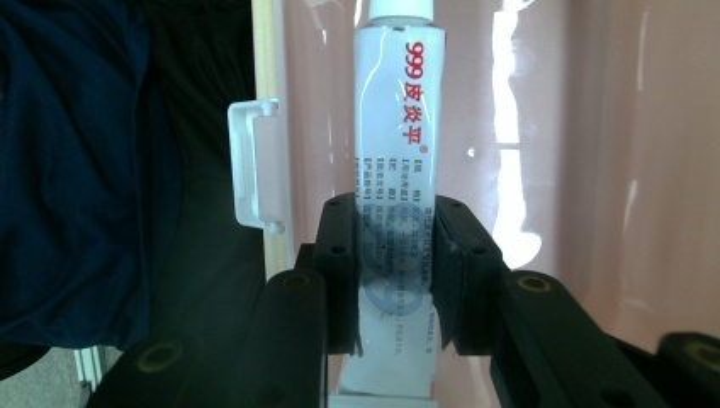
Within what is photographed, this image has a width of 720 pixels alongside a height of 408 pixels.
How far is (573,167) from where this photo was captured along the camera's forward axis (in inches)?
8.65

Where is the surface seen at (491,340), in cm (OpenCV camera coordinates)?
(2.8, 2.9, 7.8)

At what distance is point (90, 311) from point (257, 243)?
0.15 meters

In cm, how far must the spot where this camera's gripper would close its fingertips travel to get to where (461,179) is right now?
13.2

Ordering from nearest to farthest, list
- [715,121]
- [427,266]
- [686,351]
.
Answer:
[686,351], [427,266], [715,121]

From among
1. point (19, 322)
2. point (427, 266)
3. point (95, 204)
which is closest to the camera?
point (427, 266)

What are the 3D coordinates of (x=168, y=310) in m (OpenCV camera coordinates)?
(-0.168, 0.094, 0.324)

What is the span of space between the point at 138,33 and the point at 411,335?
0.34 meters

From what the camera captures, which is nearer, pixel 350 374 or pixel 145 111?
pixel 350 374

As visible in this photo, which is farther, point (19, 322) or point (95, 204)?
point (19, 322)

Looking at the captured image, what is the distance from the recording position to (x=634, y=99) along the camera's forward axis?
0.21 metres

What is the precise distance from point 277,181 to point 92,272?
10.74 inches

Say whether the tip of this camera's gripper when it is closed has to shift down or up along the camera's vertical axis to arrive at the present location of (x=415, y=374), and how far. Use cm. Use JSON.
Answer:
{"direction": "down", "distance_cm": 4.2}

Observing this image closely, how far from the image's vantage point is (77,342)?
0.34m

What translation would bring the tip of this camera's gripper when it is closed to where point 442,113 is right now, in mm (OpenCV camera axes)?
(42, -62, 113)

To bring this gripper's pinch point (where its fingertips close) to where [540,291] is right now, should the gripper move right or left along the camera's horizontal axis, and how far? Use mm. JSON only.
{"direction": "right", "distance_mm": 25}

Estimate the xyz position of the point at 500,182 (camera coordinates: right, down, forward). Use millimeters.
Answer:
(87, -13, 227)

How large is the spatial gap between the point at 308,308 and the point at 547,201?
20.4 centimetres

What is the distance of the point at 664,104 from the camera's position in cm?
20.5

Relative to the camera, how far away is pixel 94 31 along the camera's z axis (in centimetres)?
30.2

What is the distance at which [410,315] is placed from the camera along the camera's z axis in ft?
0.33

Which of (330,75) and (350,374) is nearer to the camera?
(350,374)

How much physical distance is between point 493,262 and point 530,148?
0.17 meters

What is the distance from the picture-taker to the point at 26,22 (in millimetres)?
286

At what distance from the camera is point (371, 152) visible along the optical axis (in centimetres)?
9.2

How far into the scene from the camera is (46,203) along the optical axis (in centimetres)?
28.1

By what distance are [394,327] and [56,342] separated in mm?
393
